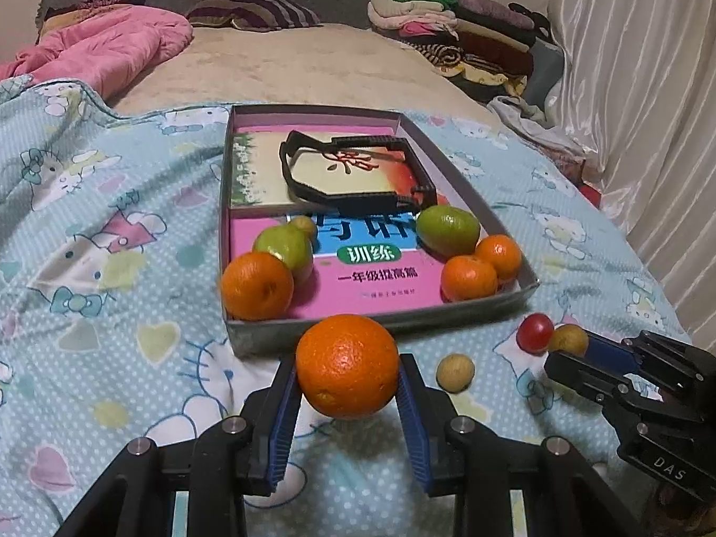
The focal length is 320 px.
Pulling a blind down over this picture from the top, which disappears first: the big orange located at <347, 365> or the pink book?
the pink book
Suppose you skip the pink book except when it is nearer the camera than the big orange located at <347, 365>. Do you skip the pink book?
yes
